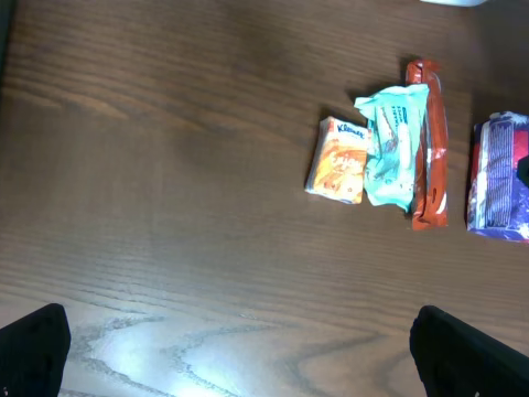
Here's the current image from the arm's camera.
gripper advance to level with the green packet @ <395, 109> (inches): 11
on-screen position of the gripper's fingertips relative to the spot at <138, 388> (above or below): above
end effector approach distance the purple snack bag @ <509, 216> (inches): 9
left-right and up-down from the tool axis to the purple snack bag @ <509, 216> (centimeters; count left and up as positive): [-26, -9]
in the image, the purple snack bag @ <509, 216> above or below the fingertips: above
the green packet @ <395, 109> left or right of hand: right
